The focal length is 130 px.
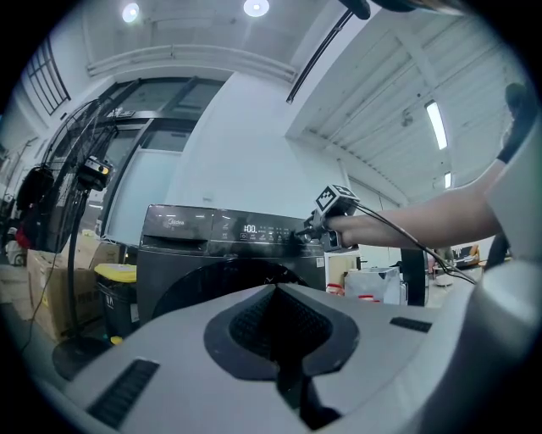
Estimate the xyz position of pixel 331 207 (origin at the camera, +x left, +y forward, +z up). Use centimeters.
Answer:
(-13.1, 27.0, 2.4)

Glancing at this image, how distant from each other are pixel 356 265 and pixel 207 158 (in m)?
2.125

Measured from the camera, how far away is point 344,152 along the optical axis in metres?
2.061

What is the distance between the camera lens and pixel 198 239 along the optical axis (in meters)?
0.296

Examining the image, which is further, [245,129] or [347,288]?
[245,129]

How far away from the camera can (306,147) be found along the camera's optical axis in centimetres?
177.2

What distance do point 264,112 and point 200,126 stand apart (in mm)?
1052

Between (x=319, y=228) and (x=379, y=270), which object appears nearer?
(x=319, y=228)

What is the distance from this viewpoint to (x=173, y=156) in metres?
1.324

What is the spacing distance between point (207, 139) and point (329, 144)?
1.862 metres

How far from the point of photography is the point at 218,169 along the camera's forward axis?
3.835 ft

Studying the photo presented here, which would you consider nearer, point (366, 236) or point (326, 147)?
point (366, 236)

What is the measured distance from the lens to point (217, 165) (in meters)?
1.173

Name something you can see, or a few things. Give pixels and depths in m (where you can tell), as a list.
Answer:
- black washing machine (190, 266)
- lit display (250, 228): 0.356 m

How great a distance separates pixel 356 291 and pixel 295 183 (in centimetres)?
140.3

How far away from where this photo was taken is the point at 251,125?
4.910 ft

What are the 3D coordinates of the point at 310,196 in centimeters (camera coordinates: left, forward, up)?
(-45.7, 151.0, 26.5)

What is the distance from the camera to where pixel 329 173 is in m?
1.795
